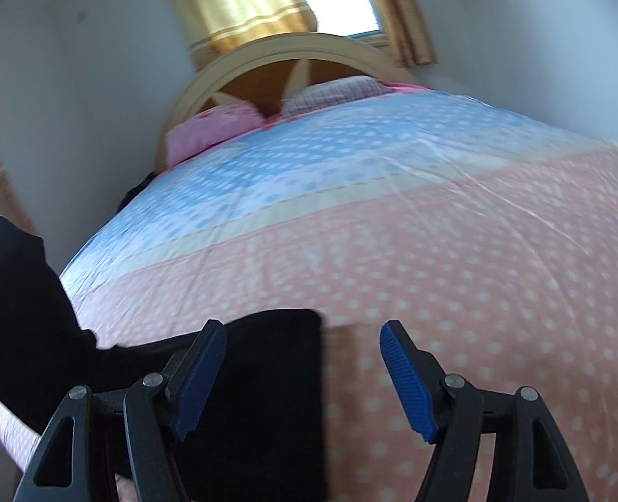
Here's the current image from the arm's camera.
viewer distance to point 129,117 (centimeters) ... 158
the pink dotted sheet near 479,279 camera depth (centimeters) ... 20
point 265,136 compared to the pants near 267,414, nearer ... pants near 267,414
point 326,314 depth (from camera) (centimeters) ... 23
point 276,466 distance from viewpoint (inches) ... 5
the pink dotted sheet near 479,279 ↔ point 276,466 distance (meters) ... 0.20
